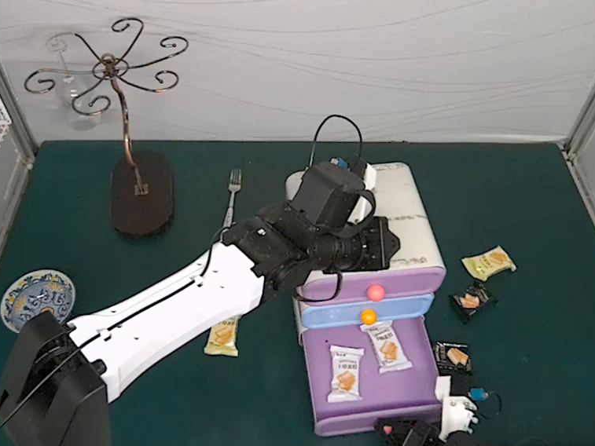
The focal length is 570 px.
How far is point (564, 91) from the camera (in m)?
1.16
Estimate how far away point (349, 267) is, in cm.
69.9
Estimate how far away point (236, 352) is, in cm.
92.7
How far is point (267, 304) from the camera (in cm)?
57.8
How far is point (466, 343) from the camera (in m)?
0.94
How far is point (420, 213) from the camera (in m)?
0.85
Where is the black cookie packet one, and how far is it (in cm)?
(464, 306), 98.4 cm
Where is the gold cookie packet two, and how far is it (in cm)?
(483, 266), 103.1 cm
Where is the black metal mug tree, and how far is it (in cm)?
(141, 189), 112.9 cm
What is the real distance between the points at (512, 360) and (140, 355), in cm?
67.3
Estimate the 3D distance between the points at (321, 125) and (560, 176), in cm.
81.5
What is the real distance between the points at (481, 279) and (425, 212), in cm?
25.1
